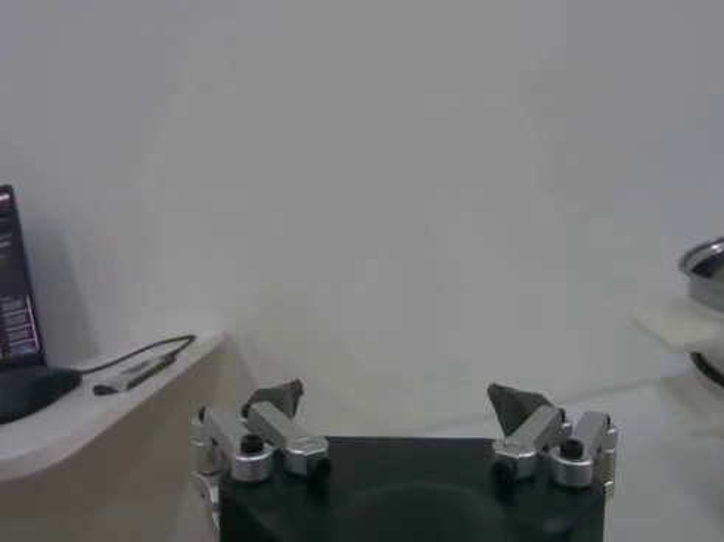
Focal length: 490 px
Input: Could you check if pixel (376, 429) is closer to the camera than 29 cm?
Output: nope
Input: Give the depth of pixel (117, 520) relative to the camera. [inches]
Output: about 30.5 in
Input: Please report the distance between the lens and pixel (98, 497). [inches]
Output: about 30.4 in
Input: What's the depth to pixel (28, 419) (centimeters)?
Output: about 45.1 cm
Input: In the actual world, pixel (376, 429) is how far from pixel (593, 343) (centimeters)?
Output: about 32.2 cm
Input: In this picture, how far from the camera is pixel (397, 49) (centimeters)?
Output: about 61.3 cm
